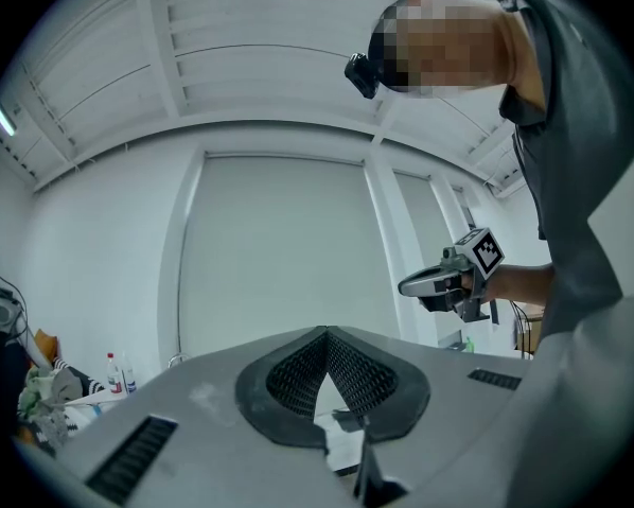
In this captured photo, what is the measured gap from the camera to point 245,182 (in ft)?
3.918

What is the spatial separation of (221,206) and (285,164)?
26.60 inches

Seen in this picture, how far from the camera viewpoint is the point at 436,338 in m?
0.941

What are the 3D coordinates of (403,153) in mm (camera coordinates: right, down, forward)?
(986, -1155, 1505)

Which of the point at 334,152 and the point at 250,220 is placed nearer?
the point at 250,220

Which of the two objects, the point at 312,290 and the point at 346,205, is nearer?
the point at 312,290

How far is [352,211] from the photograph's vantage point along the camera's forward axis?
4.311 feet

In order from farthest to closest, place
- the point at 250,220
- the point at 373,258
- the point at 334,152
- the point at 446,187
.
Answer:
the point at 446,187 > the point at 334,152 > the point at 373,258 > the point at 250,220

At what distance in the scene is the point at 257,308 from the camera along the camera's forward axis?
3.102 feet

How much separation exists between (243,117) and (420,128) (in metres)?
1.810

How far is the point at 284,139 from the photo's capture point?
125.3cm

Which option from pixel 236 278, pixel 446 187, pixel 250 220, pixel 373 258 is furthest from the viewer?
pixel 446 187

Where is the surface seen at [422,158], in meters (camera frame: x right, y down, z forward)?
(1.304, -1.183, 1.576)

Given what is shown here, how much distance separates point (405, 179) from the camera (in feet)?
5.419

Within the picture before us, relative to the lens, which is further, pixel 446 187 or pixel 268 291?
pixel 446 187

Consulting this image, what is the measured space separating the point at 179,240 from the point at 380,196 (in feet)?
5.346

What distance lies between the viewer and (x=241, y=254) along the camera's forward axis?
1.024 meters

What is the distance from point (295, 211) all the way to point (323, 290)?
0.624 meters

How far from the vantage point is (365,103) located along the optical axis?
3.702 feet

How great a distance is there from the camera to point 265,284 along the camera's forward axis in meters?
0.998

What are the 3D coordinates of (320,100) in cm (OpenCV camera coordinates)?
(2.2, -136.4, 108.2)

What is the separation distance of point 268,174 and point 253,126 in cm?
50.0

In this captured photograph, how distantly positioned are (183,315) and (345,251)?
1.196 metres
